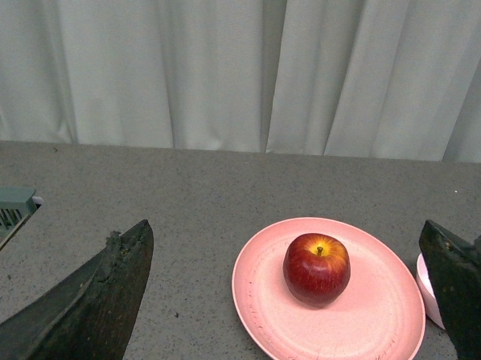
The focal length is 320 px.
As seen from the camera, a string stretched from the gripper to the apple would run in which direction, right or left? Right
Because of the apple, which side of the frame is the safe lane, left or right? Left
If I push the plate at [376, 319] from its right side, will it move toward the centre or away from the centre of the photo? Toward the centre
